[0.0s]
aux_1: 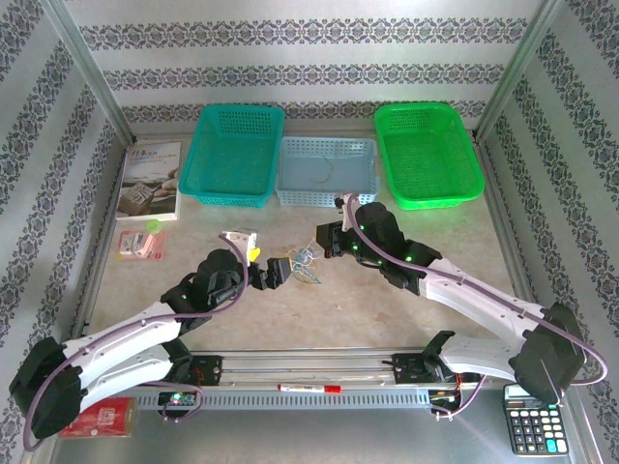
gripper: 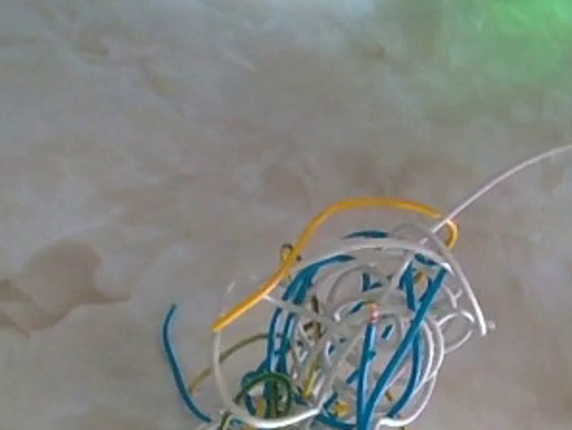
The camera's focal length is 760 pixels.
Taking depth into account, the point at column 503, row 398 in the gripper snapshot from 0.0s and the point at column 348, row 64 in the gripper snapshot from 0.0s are 174 mm apart.
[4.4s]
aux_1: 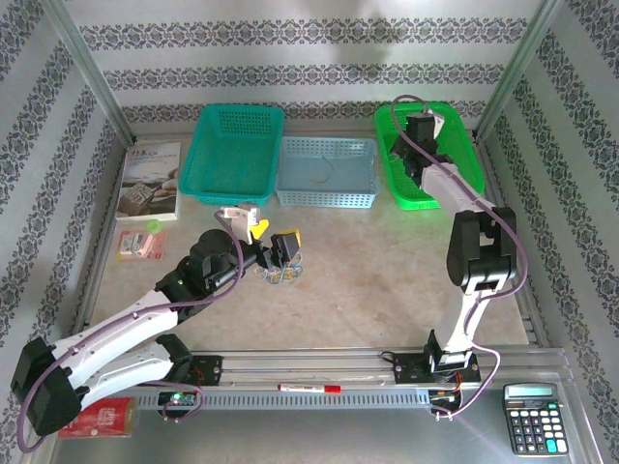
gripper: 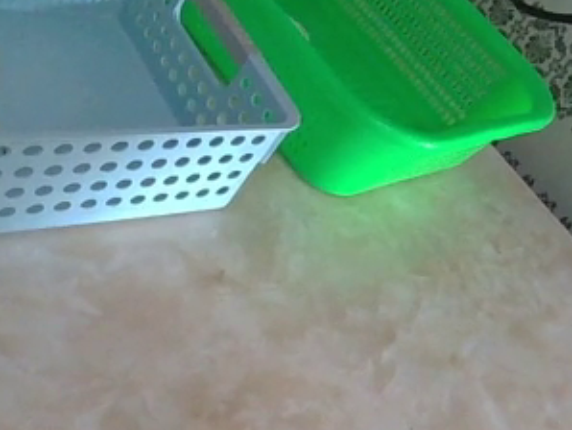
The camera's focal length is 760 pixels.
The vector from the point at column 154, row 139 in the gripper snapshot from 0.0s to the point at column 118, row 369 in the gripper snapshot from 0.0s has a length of 96 mm.
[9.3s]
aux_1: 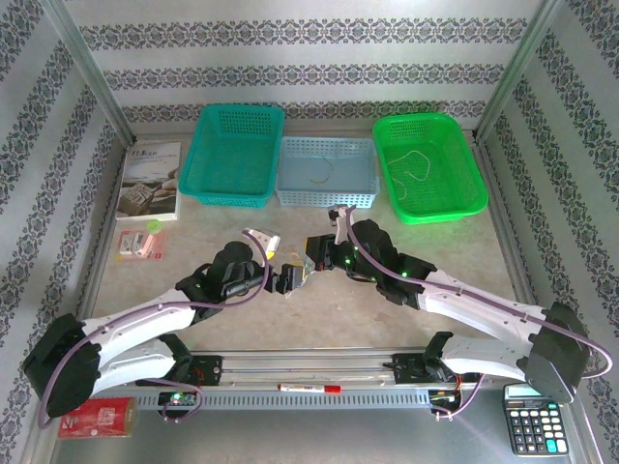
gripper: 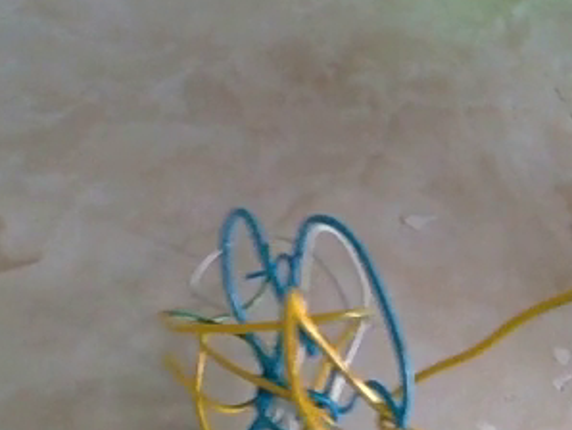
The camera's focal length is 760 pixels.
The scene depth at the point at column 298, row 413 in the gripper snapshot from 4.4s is 408 mm.
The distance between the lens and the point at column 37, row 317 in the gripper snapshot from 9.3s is 219 mm.
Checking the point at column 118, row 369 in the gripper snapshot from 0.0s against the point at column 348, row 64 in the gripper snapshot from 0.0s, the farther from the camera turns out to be the point at column 348, row 64 in the gripper snapshot from 0.0s.
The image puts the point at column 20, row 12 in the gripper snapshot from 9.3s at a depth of 266 mm.
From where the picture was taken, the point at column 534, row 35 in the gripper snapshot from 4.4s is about 769 mm away.
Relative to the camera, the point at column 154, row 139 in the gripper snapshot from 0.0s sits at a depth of 299 mm.
